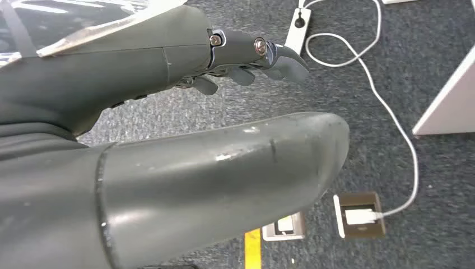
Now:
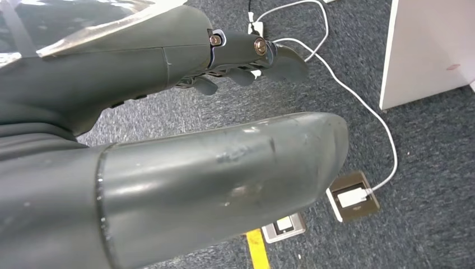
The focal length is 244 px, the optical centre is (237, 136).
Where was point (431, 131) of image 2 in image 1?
[460, 170]
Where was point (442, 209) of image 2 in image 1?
[449, 252]
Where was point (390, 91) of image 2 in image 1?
[433, 119]
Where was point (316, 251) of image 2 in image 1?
[311, 260]
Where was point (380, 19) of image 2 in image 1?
[438, 35]
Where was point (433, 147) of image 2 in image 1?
[458, 186]
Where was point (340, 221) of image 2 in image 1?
[342, 237]
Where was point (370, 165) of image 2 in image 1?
[387, 188]
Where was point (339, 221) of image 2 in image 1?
[341, 236]
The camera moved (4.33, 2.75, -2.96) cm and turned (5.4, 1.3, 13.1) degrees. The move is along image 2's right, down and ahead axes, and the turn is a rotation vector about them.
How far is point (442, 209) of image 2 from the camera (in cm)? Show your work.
Same point in image 1: (449, 252)
Lens distortion: small
Corrected for the turn = (449, 252) rotated by (-5.4, -1.3, -13.1) degrees = (471, 226)
Parallax in x = 471 − 442 = 29 px
Pixels from centre = 471 − 237 = 234 px
Depth = (focal length × move right − pixels from centre × move ahead) / parallax = (244 × 4.33 − 234 × (-2.96)) / 29 = (1056.52 − (-692.64)) / 29 = 1749.16 / 29 = 60.3 cm
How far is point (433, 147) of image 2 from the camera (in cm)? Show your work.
Same point in image 1: (458, 186)
Lens distortion: small
Corrected for the turn = (458, 186) rotated by (-5.4, -1.3, -13.1) degrees = (459, 158)
Parallax in x = 459 − 433 = 26 px
Pixels from centre = 459 − 237 = 222 px
Depth = (focal length × move right − pixels from centre × move ahead) / parallax = (244 × 4.33 − 222 × (-2.96)) / 26 = (1056.52 − (-657.12)) / 26 = 1713.64 / 26 = 65.9 cm
